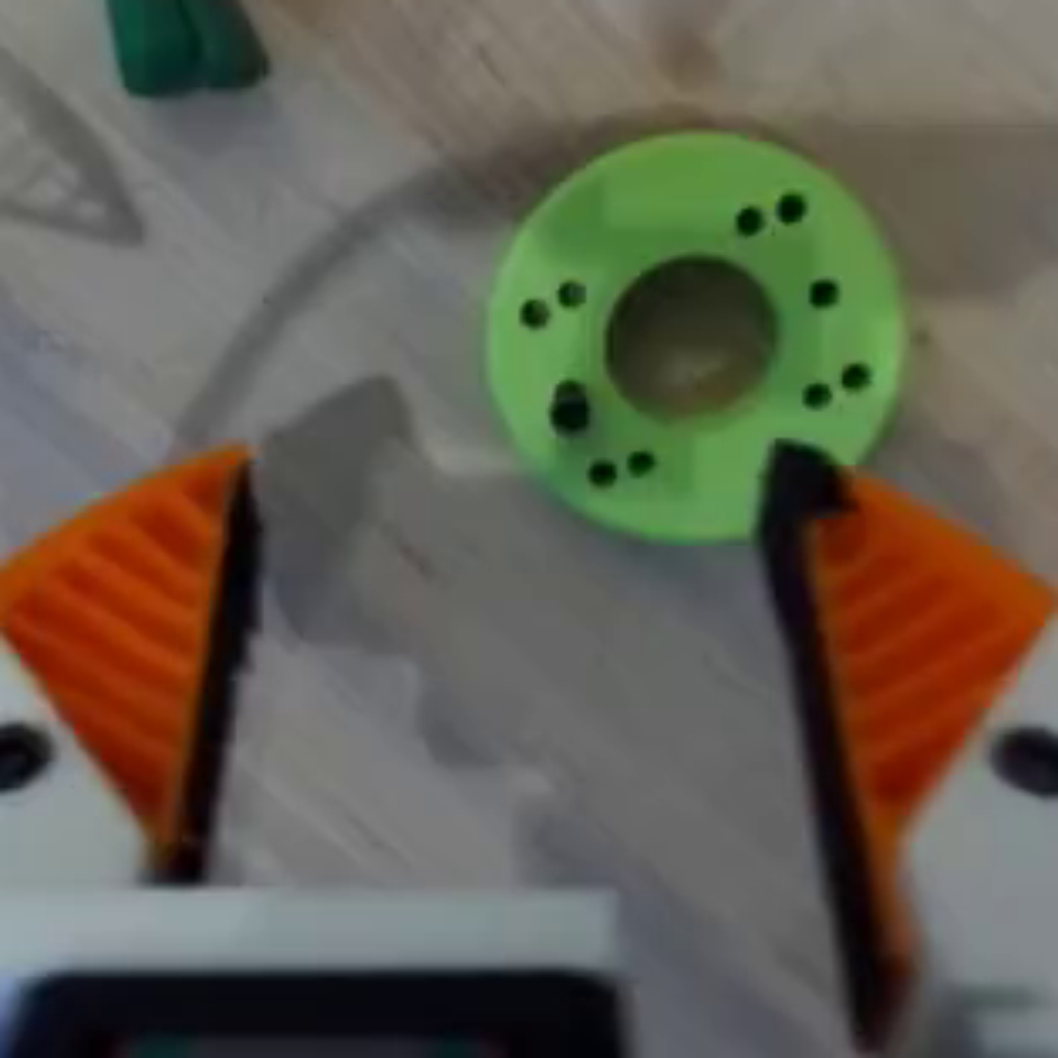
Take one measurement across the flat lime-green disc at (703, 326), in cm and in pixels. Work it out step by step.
Actual size ≈ 8.8 cm
Edge pixels: (515, 452), (868, 217)
Size in the image = √((868 - 515)² + (452 - 217)²) = 424 px
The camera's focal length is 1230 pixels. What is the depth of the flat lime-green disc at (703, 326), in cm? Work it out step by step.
Distance from the camera = focal length × actual size / size in the image = 1230 × 8.8 / 424 = 25.5 cm
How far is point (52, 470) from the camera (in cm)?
29.5
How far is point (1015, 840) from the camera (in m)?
0.131
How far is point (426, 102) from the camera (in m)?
0.272
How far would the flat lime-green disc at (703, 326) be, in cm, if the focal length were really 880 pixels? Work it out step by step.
Distance from the camera = focal length × actual size / size in the image = 880 × 8.8 / 424 = 18.3 cm
